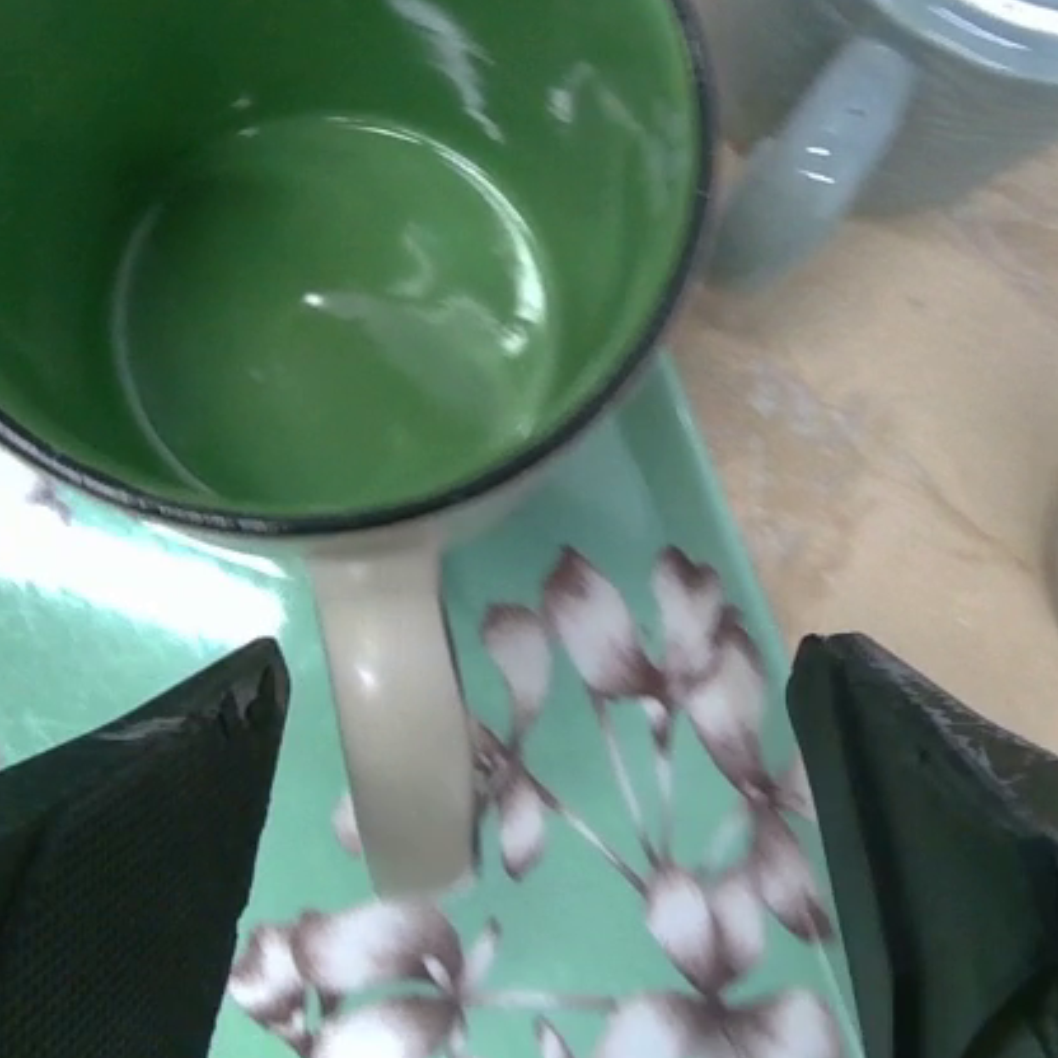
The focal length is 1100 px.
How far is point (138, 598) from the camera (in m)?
0.217
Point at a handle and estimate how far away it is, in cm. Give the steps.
Pixel: (377, 593)
Endpoints: (340, 731), (462, 709)
Span in the image = sqrt((462 - 340)^2 + (731 - 709)^2) = 124 px
Real span: about 1.5 cm
Depth = focal length * real span / span in the image = 1100 * 1.5 / 124 = 13.3 cm
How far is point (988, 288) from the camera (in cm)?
26.7
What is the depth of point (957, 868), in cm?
9.8
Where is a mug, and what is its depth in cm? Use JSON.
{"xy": [944, 1], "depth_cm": 17.7}
